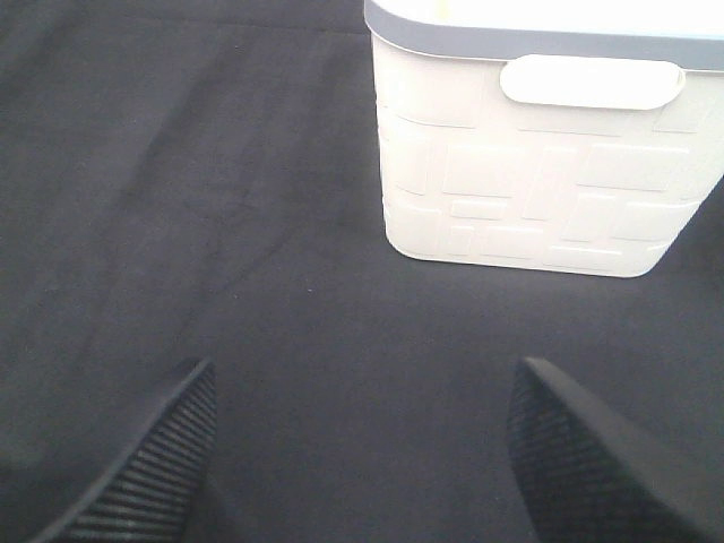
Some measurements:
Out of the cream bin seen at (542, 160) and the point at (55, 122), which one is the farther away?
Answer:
the point at (55, 122)
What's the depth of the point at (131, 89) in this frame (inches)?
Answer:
23.6 in
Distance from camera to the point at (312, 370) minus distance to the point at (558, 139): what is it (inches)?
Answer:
2.6 in
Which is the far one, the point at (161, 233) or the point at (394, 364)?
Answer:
the point at (161, 233)
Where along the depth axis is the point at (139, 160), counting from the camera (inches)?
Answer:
20.9 in
